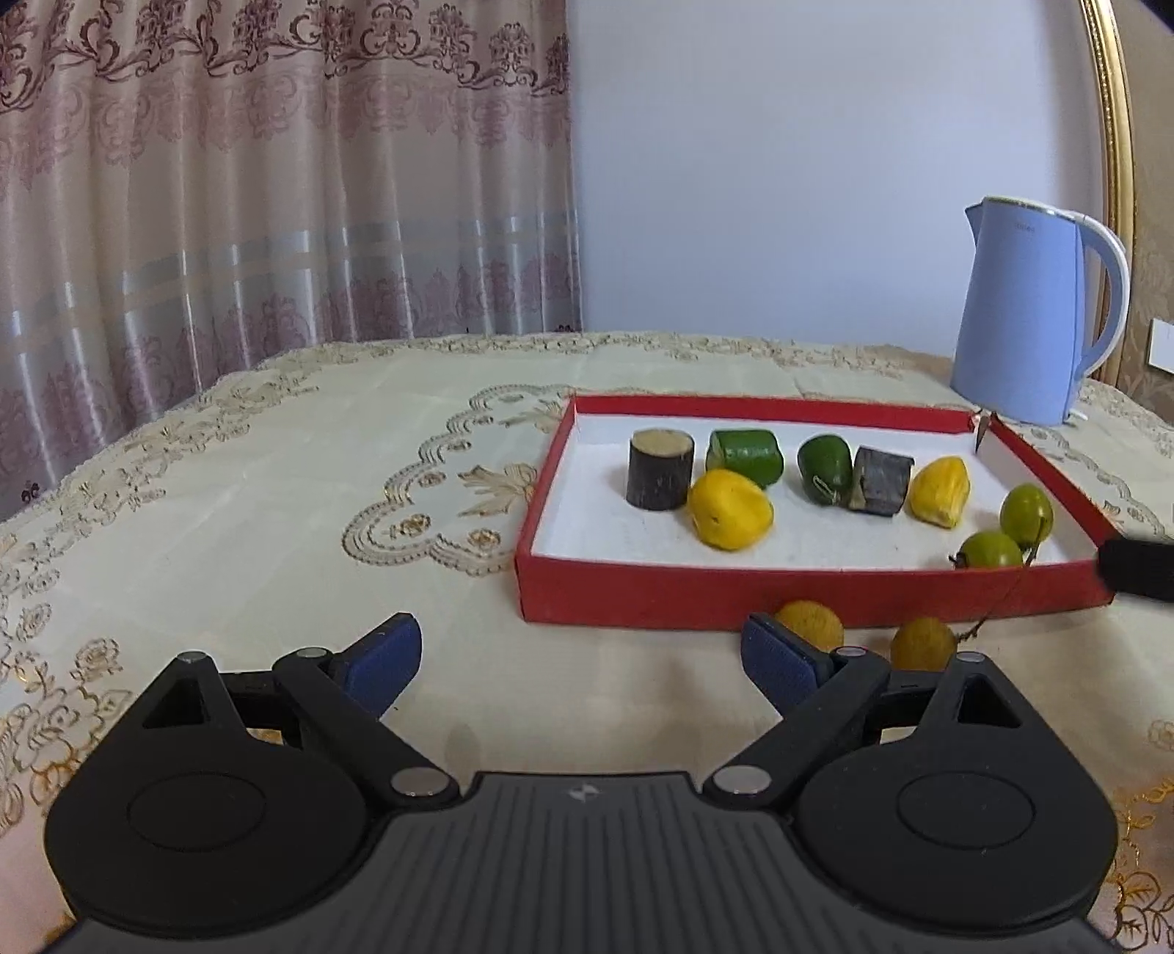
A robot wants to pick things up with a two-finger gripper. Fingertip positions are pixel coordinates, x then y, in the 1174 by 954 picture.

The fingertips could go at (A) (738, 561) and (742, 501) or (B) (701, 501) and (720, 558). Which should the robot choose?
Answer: A

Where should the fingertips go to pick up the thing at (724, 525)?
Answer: [[659, 522], [798, 528]]

